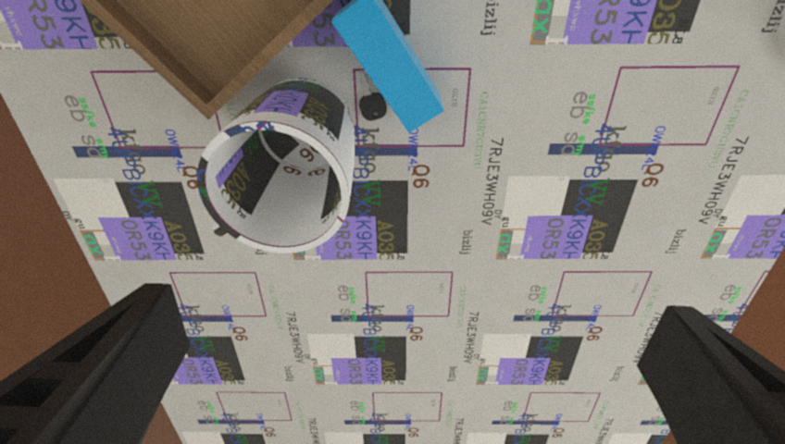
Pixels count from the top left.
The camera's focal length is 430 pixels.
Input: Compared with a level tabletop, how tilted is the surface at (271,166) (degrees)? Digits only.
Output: 85
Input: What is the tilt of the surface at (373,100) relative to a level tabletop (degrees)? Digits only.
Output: 0
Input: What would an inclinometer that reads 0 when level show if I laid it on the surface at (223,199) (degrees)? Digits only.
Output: 89
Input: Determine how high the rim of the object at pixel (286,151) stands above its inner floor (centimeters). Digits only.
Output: 11
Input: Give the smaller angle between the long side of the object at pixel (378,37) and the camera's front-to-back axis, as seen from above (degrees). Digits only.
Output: 35
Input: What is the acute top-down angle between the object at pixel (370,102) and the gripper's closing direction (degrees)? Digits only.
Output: 71
